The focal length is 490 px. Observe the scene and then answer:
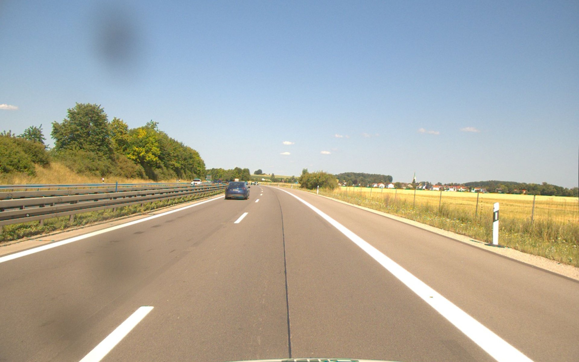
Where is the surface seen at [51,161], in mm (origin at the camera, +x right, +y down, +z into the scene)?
(-28961, -1854, 57994)

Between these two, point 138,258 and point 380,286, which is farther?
point 138,258

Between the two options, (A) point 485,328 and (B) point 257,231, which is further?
(B) point 257,231

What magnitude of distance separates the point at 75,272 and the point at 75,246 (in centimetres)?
319

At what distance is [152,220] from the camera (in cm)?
1869

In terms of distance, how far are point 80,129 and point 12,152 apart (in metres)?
25.7

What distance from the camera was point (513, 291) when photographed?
6.89m

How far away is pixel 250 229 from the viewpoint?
15.4 m

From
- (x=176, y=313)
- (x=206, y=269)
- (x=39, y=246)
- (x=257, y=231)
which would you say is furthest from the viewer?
(x=257, y=231)

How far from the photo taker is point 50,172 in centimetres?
5636

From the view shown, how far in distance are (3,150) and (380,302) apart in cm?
5092

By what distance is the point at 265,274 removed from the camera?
799cm

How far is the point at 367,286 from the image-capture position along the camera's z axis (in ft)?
23.5

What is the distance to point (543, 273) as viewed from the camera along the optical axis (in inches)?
328

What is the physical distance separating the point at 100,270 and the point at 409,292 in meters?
5.11

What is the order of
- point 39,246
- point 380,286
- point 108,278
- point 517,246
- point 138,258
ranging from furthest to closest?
point 517,246
point 39,246
point 138,258
point 108,278
point 380,286

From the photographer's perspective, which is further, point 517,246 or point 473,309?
point 517,246

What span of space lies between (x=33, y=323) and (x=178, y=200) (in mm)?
26776

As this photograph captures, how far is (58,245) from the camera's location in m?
11.2

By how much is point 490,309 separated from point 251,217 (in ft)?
47.9

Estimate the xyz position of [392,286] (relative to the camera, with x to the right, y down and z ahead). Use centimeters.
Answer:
(144, 151, 714)

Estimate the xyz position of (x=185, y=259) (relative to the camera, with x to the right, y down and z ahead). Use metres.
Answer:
(-2.14, 1.52, 9.55)

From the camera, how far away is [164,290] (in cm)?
680
